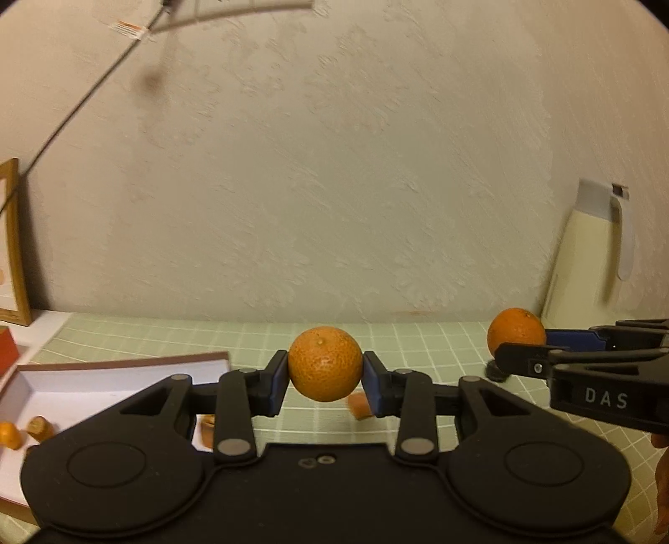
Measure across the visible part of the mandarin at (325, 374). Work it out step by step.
True span: about 3.7 cm
Endpoints: (325, 326), (325, 402)
Span in pixels = 402 - 326 = 76 px
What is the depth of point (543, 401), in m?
0.303
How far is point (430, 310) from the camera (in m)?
0.506
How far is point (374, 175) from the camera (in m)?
0.422
